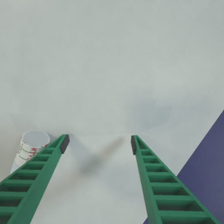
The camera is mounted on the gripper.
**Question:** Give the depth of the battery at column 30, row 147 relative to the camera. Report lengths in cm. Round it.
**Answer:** 8cm

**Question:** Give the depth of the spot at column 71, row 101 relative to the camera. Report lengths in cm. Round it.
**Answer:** 9cm

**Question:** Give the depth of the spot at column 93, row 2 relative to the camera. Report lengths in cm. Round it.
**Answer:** 6cm

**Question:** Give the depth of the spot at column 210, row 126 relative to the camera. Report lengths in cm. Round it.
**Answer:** 11cm

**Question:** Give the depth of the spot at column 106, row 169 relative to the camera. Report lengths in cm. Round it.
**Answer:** 12cm

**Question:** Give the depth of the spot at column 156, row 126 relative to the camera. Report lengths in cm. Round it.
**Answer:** 10cm

